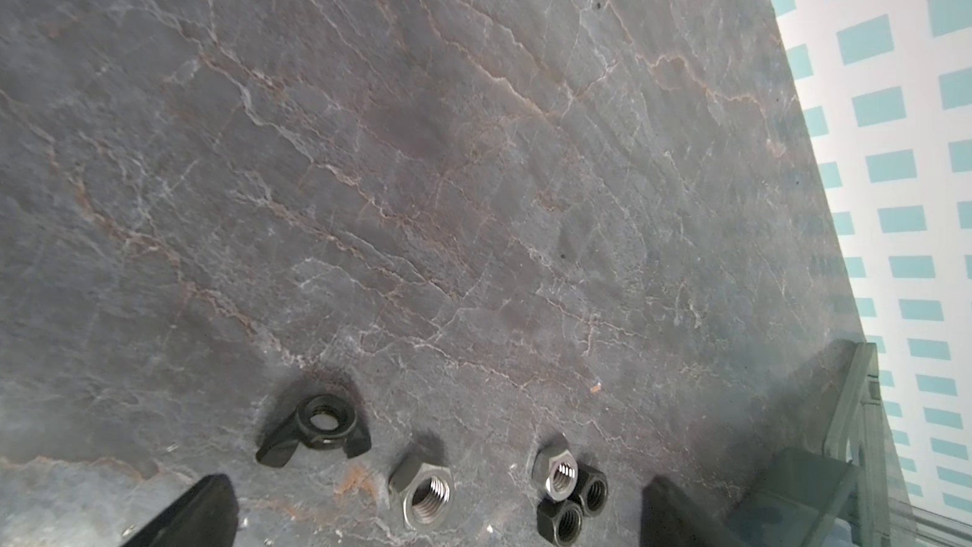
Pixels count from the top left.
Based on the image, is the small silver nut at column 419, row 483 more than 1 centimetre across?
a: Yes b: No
a
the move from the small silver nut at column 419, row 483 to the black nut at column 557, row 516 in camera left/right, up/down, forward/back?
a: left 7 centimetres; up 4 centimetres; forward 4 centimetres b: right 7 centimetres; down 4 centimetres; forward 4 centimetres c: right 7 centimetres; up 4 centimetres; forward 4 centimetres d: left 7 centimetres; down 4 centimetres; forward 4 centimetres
b
